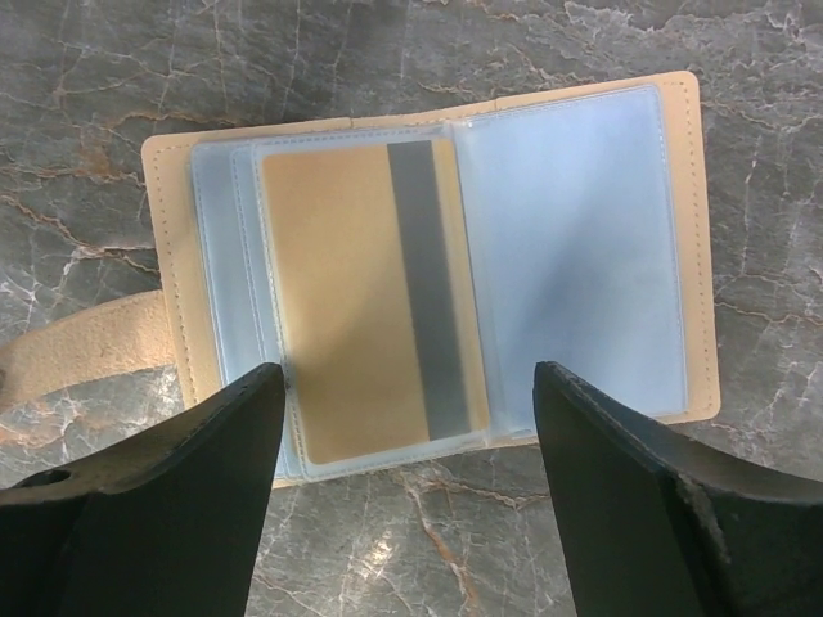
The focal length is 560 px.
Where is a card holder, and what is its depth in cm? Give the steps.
Location: (434, 253)
Endpoints: (213, 317), (677, 257)
Span in pixels = sqrt((677 - 213)**2 + (317 - 257)**2) = 468 px
Actual span ~ 13.6 cm
Distance from the camera = focal length * actual span / span in pixels = 560 * 13.6 / 468 = 16.3 cm
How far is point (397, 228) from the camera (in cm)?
15.3
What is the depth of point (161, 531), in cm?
7.6
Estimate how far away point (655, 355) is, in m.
0.166
